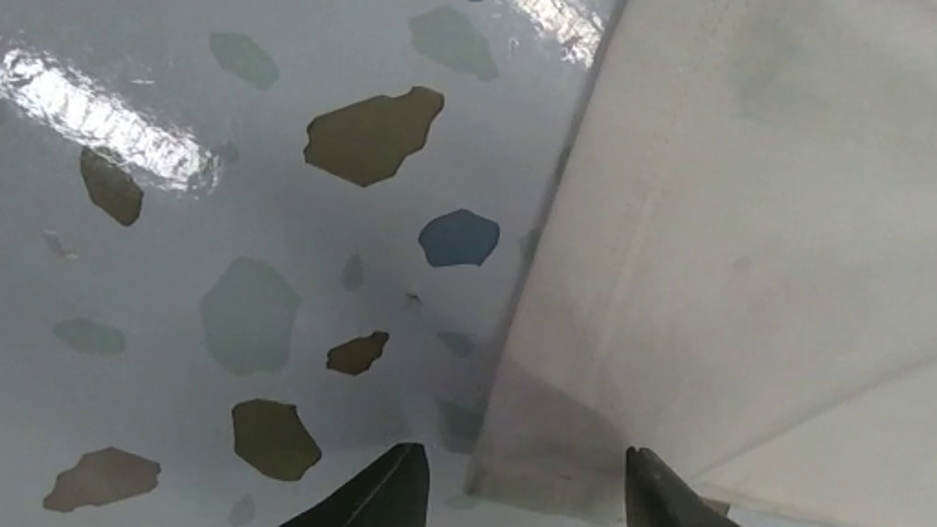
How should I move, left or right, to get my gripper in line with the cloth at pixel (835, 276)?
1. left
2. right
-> 2
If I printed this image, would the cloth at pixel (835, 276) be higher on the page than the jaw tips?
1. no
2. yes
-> 2
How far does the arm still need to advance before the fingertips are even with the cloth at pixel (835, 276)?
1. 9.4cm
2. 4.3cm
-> 2
